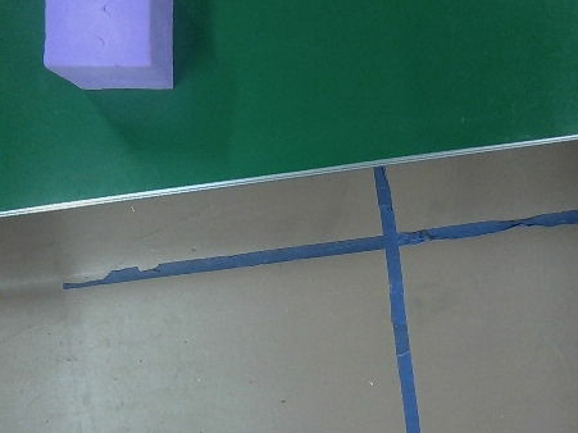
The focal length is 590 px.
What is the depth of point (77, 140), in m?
0.378
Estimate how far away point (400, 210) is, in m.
0.440
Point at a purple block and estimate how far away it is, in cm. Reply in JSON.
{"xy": [108, 14], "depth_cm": 31.9}
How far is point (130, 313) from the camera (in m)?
0.454
